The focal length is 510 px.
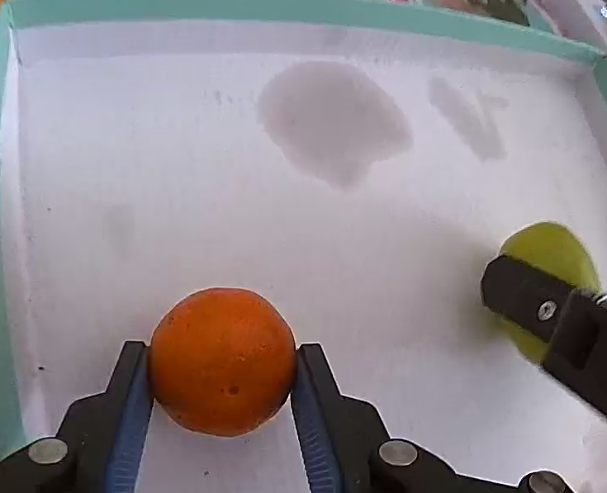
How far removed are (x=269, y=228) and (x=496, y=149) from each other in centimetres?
11.4

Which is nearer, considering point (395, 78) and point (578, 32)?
point (395, 78)

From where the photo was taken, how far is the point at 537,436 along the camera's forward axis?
175 millimetres

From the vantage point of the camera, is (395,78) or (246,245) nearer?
(246,245)

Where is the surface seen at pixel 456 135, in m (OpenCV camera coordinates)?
(0.064, -0.044, 0.198)

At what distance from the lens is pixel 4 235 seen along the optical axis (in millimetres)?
111

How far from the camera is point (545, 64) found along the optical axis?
0.23m

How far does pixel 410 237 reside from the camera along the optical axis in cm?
17.4

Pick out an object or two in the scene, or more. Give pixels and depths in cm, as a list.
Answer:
- oval green fruit [557, 248]: 15.8 cm
- round orange fruit [224, 361]: 10.5 cm

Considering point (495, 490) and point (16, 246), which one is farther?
point (16, 246)

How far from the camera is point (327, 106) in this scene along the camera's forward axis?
0.18m

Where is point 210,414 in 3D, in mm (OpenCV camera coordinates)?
(-20, 37, 107)

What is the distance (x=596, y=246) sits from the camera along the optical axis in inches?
8.68

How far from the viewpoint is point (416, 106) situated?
0.19 m

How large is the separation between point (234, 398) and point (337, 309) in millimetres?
56

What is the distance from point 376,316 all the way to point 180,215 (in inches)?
2.70

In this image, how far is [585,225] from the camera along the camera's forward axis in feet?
0.72

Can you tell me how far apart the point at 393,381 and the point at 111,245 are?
9.5cm
